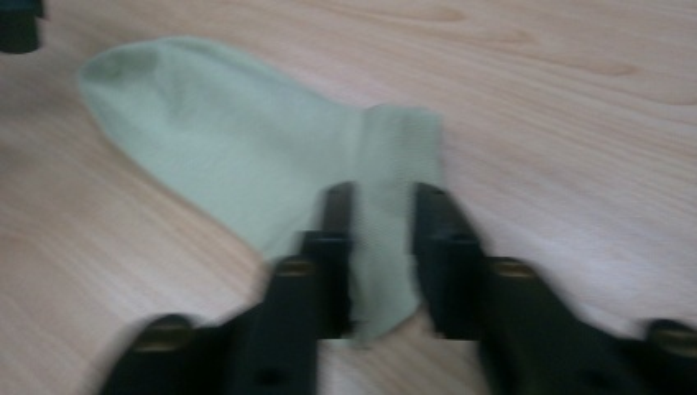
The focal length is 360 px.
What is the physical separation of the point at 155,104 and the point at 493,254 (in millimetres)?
179

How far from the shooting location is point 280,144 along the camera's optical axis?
169 mm

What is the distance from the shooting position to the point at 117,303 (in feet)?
0.51

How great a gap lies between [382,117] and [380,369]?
105mm

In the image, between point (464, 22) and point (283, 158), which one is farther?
point (464, 22)

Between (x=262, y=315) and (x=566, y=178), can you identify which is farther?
(x=566, y=178)

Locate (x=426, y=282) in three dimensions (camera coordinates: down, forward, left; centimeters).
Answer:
(2.0, 8.3, -1.8)

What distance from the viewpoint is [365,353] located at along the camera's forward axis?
13.6 centimetres

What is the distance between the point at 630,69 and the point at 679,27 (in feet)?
0.12

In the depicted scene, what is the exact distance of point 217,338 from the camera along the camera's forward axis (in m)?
0.06

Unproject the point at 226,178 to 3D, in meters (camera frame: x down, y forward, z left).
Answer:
(-0.009, 0.168, 0.057)

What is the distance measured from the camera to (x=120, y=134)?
18.5 centimetres

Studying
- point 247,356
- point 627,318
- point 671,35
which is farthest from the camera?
point 671,35

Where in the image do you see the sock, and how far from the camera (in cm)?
(247, 148), 17.2 cm

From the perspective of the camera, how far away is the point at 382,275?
0.13 metres

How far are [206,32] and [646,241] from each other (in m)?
0.24

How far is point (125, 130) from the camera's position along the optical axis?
7.27 inches

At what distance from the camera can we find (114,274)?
161mm
